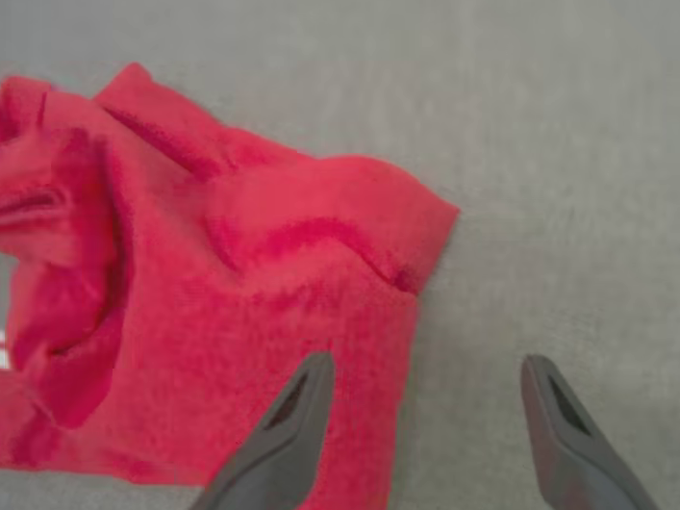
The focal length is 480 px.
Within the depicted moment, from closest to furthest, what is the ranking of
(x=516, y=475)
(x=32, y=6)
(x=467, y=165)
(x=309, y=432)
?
(x=309, y=432) → (x=516, y=475) → (x=467, y=165) → (x=32, y=6)

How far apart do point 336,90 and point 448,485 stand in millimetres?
195

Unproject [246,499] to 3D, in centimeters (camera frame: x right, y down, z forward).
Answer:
(-1.4, 3.6, 7.1)

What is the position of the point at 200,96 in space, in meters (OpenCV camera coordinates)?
(-0.070, -0.080, 0.260)

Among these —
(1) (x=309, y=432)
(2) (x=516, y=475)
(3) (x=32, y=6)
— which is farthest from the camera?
(3) (x=32, y=6)

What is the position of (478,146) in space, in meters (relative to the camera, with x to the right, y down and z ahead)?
(0.068, -0.053, 0.229)

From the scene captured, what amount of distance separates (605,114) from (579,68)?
32mm

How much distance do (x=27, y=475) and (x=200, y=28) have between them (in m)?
0.234

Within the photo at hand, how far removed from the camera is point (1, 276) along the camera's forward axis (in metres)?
0.244

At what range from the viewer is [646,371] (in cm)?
18.3

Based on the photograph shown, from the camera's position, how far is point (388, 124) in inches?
9.43

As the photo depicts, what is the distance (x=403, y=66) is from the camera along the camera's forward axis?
25.3 cm

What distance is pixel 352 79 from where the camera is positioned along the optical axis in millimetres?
253

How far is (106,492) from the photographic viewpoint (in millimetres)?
208

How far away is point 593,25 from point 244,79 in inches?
7.67

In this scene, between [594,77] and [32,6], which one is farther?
[32,6]

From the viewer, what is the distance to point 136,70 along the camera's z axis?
24.4cm

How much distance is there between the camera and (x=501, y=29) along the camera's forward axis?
25.8 centimetres

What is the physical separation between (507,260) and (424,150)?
0.068m

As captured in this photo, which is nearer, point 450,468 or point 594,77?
point 450,468

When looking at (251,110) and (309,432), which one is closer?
(309,432)

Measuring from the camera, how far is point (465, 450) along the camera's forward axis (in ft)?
0.605

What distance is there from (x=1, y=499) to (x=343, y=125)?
0.225 m
